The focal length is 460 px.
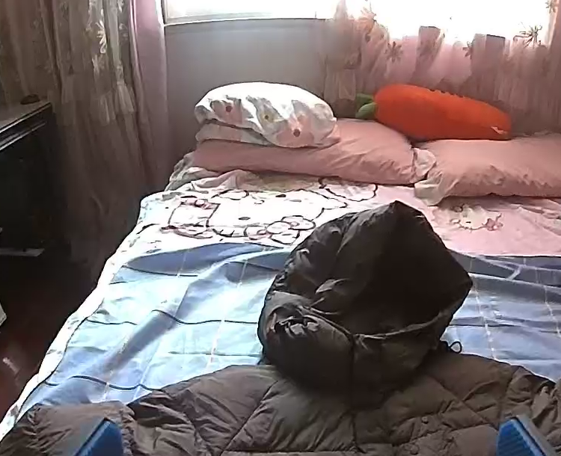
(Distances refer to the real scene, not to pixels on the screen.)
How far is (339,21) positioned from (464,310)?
1137 millimetres

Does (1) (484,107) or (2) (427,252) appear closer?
(2) (427,252)

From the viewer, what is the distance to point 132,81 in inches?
65.28

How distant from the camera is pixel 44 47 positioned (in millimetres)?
1637

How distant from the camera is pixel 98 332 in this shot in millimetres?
791

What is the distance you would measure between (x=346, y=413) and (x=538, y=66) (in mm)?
1518

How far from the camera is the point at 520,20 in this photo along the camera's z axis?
1.415 m

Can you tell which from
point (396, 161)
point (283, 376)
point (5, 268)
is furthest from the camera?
point (5, 268)

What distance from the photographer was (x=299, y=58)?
5.378ft

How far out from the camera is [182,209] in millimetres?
1229

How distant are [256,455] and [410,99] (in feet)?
4.371

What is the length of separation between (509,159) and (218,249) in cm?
95.5

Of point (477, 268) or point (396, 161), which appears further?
point (396, 161)

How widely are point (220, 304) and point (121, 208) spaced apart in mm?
1174

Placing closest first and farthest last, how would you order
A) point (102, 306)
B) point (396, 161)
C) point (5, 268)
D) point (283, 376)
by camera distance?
1. point (283, 376)
2. point (102, 306)
3. point (396, 161)
4. point (5, 268)

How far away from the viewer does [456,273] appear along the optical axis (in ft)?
2.373

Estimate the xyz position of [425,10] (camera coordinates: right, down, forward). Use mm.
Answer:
(505, -800, 1470)

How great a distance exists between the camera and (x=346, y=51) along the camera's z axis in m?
1.559

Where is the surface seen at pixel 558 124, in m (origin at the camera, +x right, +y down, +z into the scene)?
(1.072, -0.442, 1.535)

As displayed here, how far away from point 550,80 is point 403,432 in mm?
1516

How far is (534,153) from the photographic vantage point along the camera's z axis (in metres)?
1.384

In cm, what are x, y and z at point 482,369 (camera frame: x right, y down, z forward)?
(32.0, 21.8, 64.9)

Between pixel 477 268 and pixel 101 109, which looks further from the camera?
pixel 101 109
